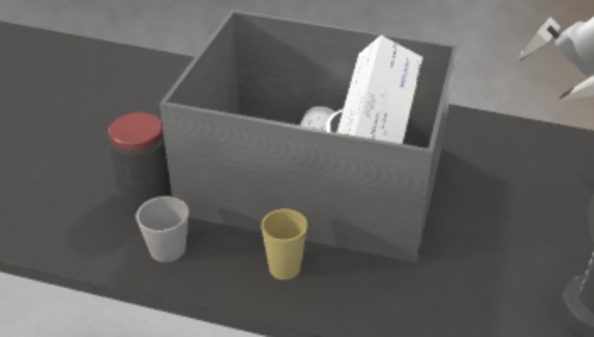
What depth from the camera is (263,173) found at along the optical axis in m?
1.131

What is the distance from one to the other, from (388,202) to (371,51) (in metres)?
0.235

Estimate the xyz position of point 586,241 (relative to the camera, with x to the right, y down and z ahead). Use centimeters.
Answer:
(47.3, 11.9, 119.1)

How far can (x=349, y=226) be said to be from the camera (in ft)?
3.770

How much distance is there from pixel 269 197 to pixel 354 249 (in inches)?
6.20

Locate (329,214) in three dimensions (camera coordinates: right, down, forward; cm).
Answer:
(5.0, 7.0, 114.6)

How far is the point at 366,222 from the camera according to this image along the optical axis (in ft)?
3.723

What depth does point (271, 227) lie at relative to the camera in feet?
3.684

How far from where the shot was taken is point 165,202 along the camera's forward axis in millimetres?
1166

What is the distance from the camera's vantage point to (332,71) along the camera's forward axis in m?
1.336

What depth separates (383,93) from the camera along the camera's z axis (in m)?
1.103

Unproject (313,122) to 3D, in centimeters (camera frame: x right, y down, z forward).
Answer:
(3.1, -8.0, 131.3)

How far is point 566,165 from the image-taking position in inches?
52.79

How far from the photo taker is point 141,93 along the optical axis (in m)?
1.510

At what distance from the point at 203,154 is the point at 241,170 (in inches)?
2.37
